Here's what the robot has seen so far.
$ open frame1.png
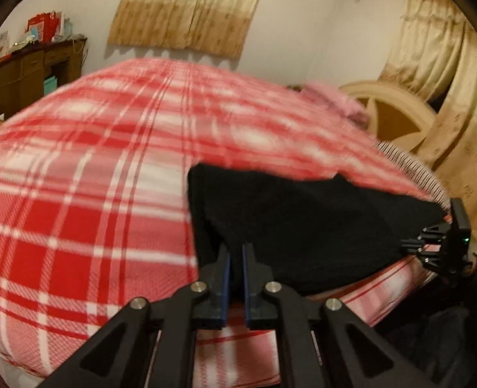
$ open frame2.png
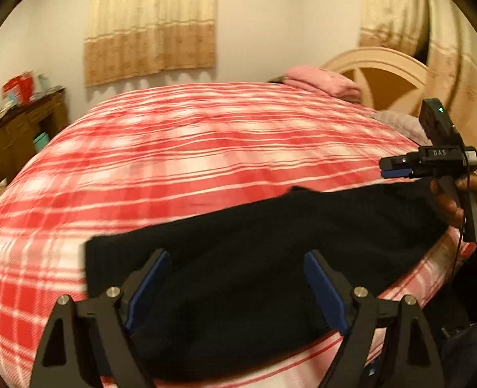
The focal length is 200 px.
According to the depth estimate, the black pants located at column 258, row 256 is 17.7 cm from the camera.
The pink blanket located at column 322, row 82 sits 113.9 cm from the camera.
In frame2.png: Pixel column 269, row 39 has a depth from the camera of 184.0 cm.
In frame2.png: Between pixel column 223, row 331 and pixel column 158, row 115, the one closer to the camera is pixel column 223, row 331.
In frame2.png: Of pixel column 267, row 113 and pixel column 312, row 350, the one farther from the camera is pixel column 267, row 113.
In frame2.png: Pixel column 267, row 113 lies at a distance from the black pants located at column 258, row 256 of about 53.2 cm.
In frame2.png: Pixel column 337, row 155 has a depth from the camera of 38.5 cm.
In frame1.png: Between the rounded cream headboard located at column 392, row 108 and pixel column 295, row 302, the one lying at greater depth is the rounded cream headboard located at column 392, row 108.
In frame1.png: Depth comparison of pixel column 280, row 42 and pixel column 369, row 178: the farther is pixel column 280, row 42.
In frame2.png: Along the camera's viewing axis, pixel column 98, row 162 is 30.4 cm out.
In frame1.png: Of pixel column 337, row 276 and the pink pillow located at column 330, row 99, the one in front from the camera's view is pixel column 337, row 276.
